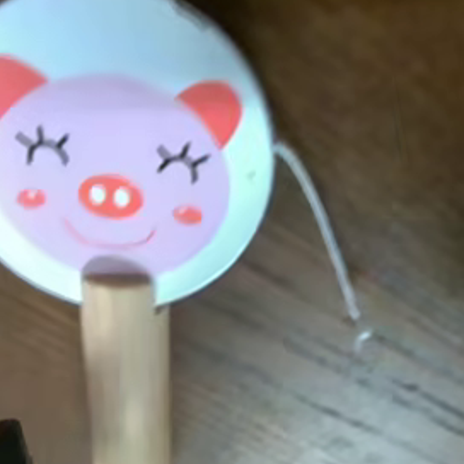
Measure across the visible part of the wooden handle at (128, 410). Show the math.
Real span ≈ 1.4 cm
Opposite edges: (91, 411), (169, 409)
Apparent span = √((169 - 91)² + (411 - 409)²) = 78 px
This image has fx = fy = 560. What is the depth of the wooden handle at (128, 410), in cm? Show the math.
Distance from the camera = focal length × real span / apparent span = 560 × 1.4 / 78 = 10.1 cm
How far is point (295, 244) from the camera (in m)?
0.102
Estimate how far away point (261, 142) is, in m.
0.084
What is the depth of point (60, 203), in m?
0.085
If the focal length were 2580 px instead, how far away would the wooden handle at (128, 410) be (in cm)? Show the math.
Distance from the camera = focal length × real span / apparent span = 2580 × 1.4 / 78 = 46.3 cm
